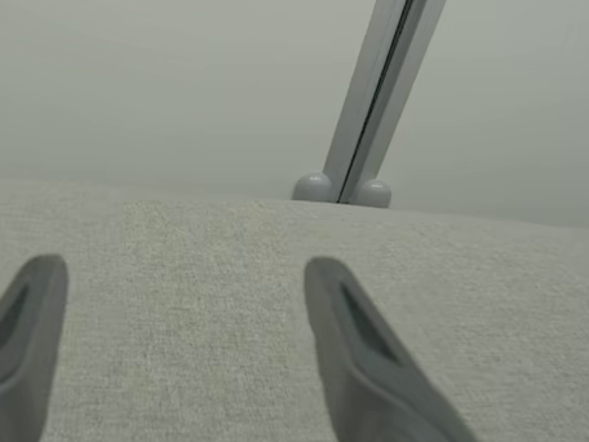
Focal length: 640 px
### am i right that the point at (242, 40) is further from camera than the point at (220, 226)
A: Yes
B: No
A: Yes

### Guess how far the point at (102, 368) is from the lens.
A: 0.110 m
B: 0.216 m
B: 0.216 m

### What's the front-to-back distance from the point at (118, 399) to the point at (176, 17), relative to the camera?
A: 0.173 m
B: 0.367 m
B: 0.367 m

